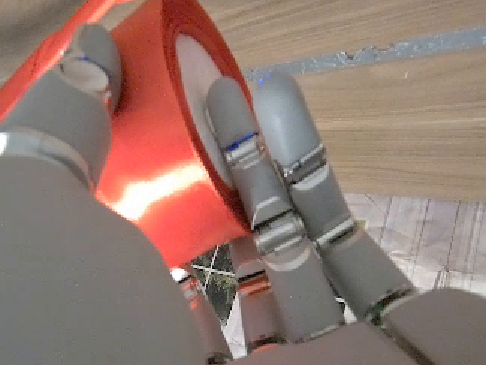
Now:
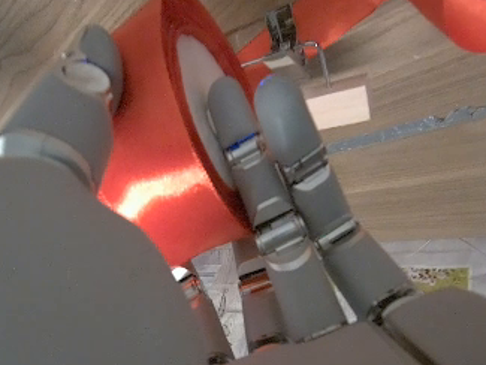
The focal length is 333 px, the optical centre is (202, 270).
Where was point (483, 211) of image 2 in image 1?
[383, 167]
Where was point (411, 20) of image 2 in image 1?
out of view
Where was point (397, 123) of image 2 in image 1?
[314, 54]
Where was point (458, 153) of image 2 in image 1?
[365, 99]
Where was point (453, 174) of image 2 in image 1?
[361, 122]
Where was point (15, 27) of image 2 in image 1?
out of view
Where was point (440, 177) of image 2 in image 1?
[350, 123]
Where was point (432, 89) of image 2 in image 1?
[344, 20]
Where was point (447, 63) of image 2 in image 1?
out of view
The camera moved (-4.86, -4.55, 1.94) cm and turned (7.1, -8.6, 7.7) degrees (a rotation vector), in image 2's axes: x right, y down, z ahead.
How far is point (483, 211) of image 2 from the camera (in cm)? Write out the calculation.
Same point in image 1: (383, 167)
Lens distortion: small, but non-square pixels can throw off triangulation
Depth: about 41.9 cm
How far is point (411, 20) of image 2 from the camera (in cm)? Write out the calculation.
Same point in image 1: out of view, so can't triangulate
Depth: about 23.4 cm
